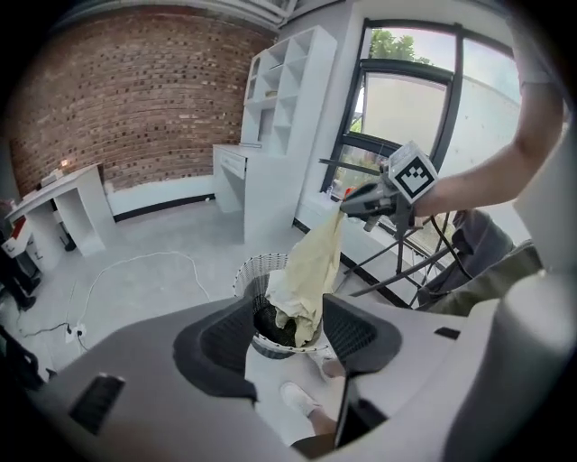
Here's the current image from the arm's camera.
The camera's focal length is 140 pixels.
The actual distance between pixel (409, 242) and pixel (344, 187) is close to 0.87 m.
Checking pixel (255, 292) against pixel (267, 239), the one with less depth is pixel (255, 292).
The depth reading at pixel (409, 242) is 0.97 m.
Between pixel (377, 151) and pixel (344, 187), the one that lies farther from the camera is pixel (344, 187).
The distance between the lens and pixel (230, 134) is 1.45 m.
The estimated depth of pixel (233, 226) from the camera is 1.37 m.
